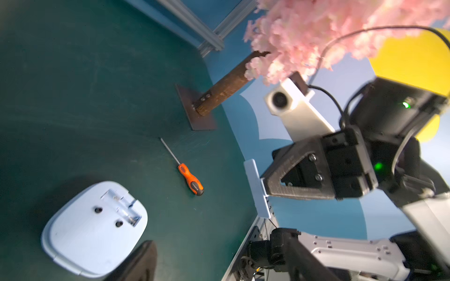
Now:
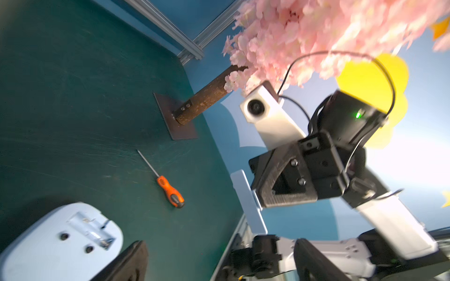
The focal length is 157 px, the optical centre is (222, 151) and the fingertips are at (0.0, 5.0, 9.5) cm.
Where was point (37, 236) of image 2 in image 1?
[76, 207]
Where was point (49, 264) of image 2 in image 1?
[86, 233]
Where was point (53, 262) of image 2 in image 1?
[89, 232]
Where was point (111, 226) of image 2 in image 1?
[137, 205]
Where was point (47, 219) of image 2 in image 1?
[85, 194]
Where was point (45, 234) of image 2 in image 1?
[83, 206]
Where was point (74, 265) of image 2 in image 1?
[106, 236]
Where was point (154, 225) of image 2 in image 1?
[175, 210]
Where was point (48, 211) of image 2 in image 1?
[85, 187]
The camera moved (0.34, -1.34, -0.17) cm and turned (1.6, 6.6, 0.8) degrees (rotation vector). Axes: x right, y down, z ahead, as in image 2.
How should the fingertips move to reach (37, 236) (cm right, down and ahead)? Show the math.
Match in image 1: (76, 207)
Lens distortion: small, but non-square pixels can throw off triangulation
Depth by eye ≈ 15.8 cm
Right of the camera ≈ -18.7 cm
Down from the camera ≈ 8.0 cm
From the fingertips = (right, down, depth) - fingertips = (-18.7, 8.0, 15.8) - (0.0, 5.0, 9.5) = (-18.7, 3.0, 6.3) cm
Between the fingers? no
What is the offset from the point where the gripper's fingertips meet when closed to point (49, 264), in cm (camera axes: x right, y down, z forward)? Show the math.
Match in image 1: (86, 233)
Lens distortion: small
Without the rotation = (86, 233) rotated by (-1.6, -6.6, -0.8) degrees = (49, 251)
Shift in y = 251 - 264 = -13 px
Pixels from centre = 251 - 151 = 100 px
Depth = (focal length × move down - pixels from centre × move ahead) / shift = (157 × (-1.34) - 100 × (-0.17)) / (-13) = (-210.38 - (-17)) / (-13) = -193.38 / (-13) = 14.9 cm
Right of the camera ≈ -16.5 cm
Down from the camera ≈ 10.1 cm
From the fingertips = (right, down, depth) - fingertips = (-16.5, 10.1, 14.9) - (0.0, 5.0, 9.5) = (-16.5, 5.1, 5.4) cm
Between the fingers? no
